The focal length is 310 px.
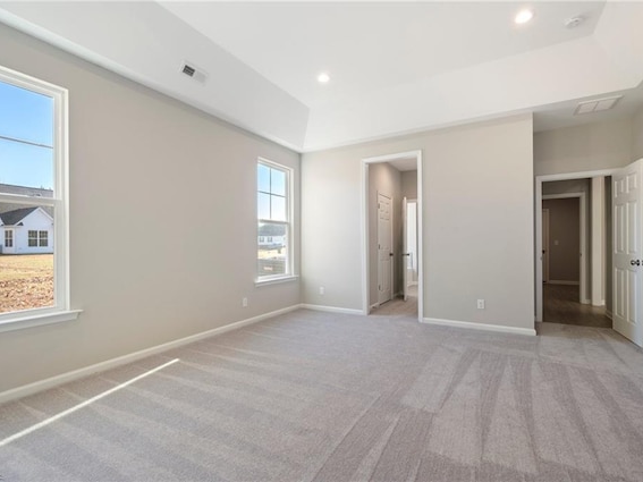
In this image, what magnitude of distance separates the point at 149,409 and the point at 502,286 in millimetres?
3969

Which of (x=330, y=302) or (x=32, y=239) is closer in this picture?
(x=32, y=239)

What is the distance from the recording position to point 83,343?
2.66m

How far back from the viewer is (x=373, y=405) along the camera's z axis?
2.17 m

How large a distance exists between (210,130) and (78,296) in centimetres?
226

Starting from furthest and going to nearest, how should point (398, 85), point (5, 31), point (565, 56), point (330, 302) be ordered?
point (330, 302) → point (398, 85) → point (565, 56) → point (5, 31)

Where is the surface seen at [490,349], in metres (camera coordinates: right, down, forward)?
(1.79, 1.15, 3.24)

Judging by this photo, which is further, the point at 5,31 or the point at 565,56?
the point at 565,56

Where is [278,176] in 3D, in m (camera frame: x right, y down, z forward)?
(-0.71, -1.07, 5.09)

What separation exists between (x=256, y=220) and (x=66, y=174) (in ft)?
7.39

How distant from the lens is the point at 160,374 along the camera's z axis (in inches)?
107

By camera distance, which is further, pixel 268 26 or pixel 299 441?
pixel 268 26

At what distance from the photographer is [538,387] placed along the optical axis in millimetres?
2397

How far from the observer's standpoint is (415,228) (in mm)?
8006

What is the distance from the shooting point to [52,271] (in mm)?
2552

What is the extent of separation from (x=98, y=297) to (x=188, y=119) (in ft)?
6.86

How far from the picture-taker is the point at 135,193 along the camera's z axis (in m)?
3.02

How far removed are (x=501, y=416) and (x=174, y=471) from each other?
197 cm

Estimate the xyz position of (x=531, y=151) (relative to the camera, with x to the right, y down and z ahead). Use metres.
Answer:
(2.57, -1.09, 3.73)

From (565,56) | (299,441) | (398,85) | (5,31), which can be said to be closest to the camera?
(299,441)

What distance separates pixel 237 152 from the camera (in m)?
4.17

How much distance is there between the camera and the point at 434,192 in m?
4.33

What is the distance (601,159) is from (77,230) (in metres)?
6.11
